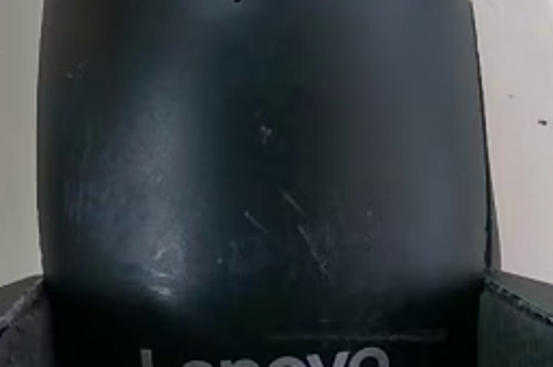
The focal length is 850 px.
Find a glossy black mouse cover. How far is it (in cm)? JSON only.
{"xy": [268, 219], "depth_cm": 8.6}
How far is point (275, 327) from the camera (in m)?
0.085
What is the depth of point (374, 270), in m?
0.086
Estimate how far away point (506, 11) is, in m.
0.126
